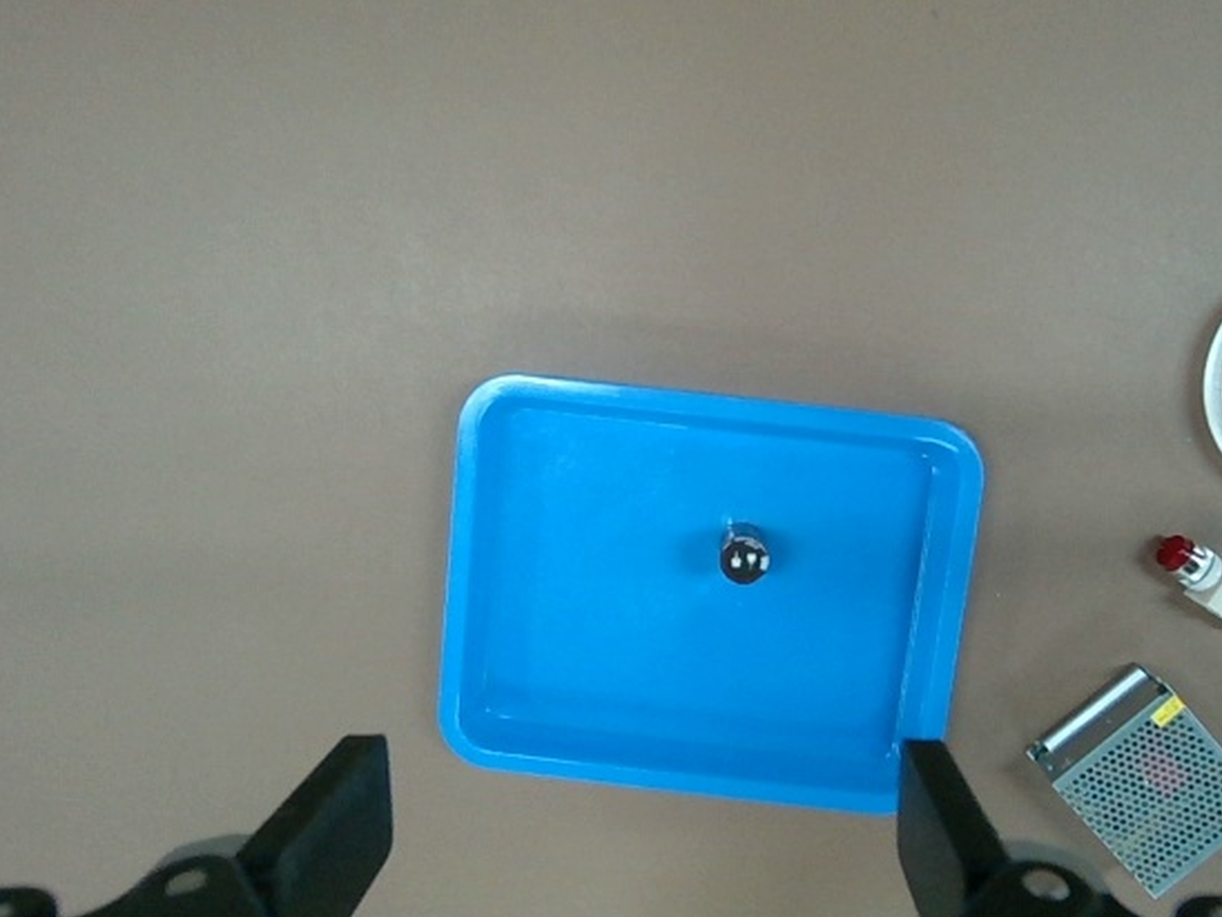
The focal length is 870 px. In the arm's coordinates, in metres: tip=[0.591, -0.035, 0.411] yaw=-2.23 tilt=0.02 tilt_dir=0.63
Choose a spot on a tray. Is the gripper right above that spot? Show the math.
Tray: pixel (489, 583)
Going straight down, the gripper lands at: (693, 501)
Error right in the picture ≈ -0.139 m
Error up in the picture ≈ -0.054 m
Picture right, in the arm's axes = (cos(yaw), sin(yaw)) = (cos(-2.23), sin(-2.23)) = (-0.612, -0.790)
Picture up, in the arm's axes = (-sin(yaw), cos(yaw)) = (0.790, -0.612)
Move = error right * picture right + error up * picture up = -0.139 * (-0.612, -0.790) + (-0.054) * (0.790, -0.612) = (0.042, 0.143) m
New position = tip + move = (0.591, -0.035) + (0.042, 0.143) = (0.633, 0.108) m
Length of the move = sqrt(0.042^2 + 0.143^2) = 0.149 m
Lined up (within 0.02 m)? 0.149 >= 0.02, so no
